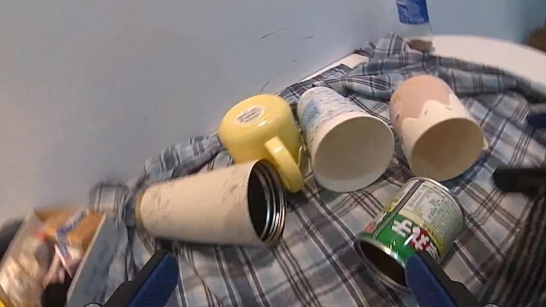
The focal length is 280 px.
Query: Cropping in from just one edge, from which edge, top or bottom, would the beige tumbler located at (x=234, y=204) survive longer than the yellow mug?
Result: top
Query: To crop the beige tumbler out of the photo while keeping the yellow mug, which edge should you trim from: top or bottom?
Result: bottom
